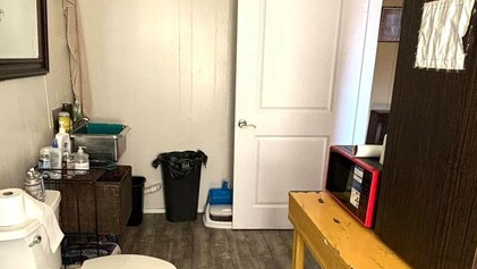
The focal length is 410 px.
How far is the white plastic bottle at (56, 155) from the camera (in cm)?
232.0
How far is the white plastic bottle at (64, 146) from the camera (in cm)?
242.3
